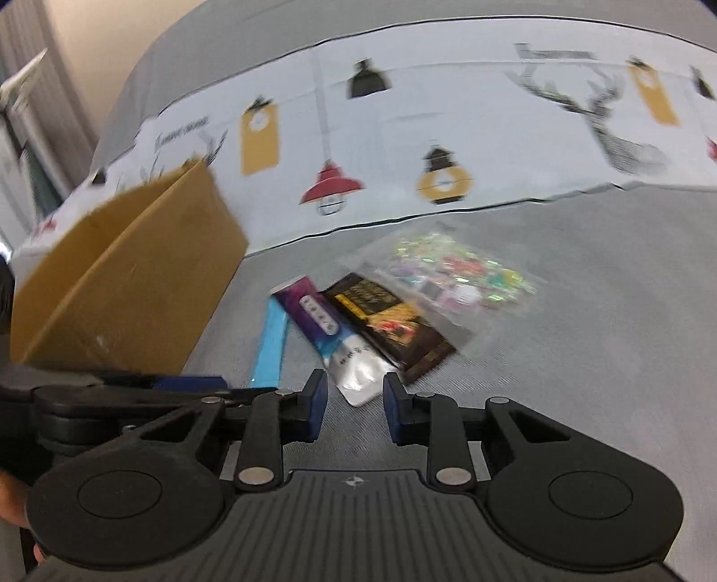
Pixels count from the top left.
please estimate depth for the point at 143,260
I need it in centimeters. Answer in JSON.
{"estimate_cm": 23.7}
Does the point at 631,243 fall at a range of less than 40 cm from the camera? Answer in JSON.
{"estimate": true}
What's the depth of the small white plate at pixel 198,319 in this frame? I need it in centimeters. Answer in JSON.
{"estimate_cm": null}
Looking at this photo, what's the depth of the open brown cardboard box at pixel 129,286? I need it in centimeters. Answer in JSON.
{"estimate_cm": 22.3}
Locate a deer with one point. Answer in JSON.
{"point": [621, 143]}
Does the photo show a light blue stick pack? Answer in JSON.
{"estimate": true}
